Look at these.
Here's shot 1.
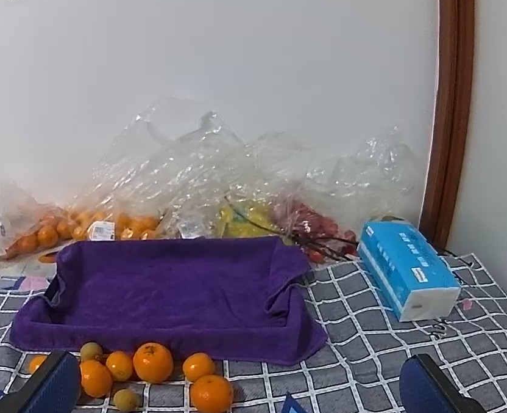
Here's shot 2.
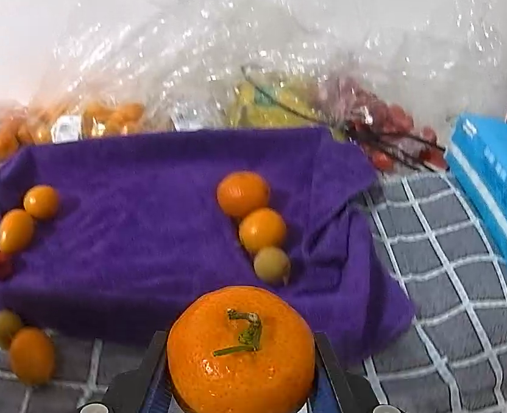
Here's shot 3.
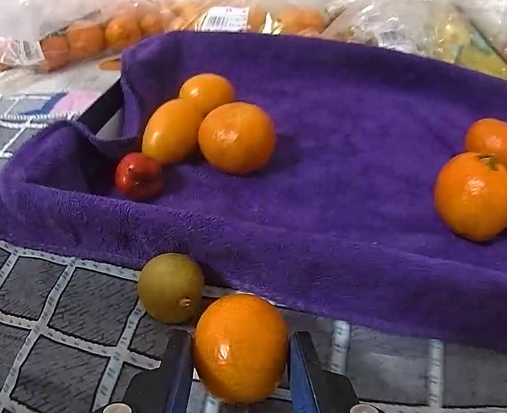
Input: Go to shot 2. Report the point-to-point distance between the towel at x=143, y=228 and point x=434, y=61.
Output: 366 millimeters
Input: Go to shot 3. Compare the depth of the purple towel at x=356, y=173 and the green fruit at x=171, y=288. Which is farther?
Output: the purple towel
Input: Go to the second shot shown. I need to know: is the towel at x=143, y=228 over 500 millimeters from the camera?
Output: no
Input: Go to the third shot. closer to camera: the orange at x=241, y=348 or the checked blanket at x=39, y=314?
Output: the orange
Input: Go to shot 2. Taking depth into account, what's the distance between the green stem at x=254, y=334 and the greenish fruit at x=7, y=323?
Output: 204 millimeters
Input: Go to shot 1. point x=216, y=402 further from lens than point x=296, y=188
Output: no
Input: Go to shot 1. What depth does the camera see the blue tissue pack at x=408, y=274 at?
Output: 436 millimeters
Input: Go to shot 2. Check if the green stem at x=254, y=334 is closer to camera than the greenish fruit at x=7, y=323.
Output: yes
